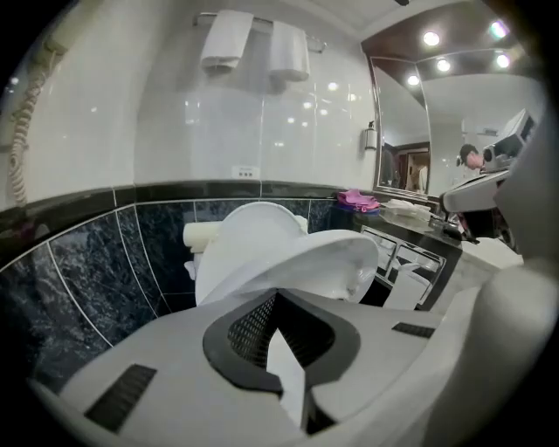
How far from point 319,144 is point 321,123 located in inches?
4.05

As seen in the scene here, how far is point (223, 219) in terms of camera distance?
1.523ft

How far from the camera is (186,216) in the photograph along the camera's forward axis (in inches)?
16.28

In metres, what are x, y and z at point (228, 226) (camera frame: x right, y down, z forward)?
(-0.109, 0.011, 0.286)

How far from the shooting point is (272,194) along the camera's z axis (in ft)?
1.650

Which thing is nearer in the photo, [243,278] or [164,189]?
[243,278]

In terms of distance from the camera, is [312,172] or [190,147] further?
[312,172]

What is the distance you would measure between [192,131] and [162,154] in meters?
0.127

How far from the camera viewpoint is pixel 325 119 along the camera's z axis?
0.489m

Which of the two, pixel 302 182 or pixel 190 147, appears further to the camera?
pixel 302 182

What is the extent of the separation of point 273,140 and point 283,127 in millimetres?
69

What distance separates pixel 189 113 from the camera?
1.044ft

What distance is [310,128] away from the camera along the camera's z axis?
480 mm

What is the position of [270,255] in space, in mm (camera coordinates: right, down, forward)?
(-5, 26, 99)

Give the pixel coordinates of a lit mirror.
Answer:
[398, 131]

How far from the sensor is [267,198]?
19.76 inches

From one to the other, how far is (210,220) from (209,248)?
0.213 meters

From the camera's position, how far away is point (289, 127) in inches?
17.74

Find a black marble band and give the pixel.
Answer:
(79,263)
